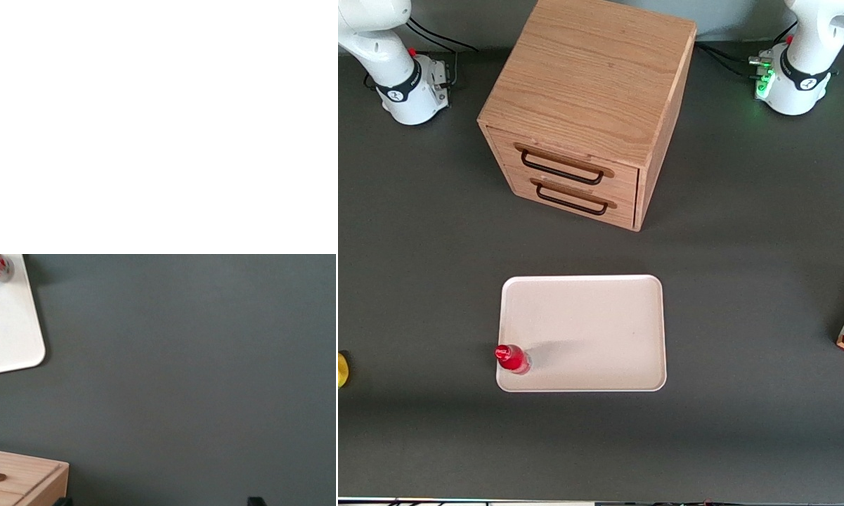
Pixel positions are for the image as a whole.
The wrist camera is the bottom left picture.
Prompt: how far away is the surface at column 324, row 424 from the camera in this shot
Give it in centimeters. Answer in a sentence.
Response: Relative to the camera, the surface at column 324, row 424 sits at a depth of 63.7 centimeters.

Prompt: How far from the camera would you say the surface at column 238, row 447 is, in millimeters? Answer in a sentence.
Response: In this image, the depth of the surface at column 238, row 447 is roughly 644 millimeters.

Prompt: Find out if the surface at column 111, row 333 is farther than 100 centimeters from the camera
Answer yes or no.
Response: no

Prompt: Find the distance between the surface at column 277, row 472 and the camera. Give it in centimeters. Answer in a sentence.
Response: The camera sees the surface at column 277, row 472 at a depth of 64.9 centimeters.

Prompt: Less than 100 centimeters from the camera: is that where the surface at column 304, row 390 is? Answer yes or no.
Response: yes

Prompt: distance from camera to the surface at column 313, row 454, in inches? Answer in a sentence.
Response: The surface at column 313, row 454 lies at roughly 25.4 inches from the camera.

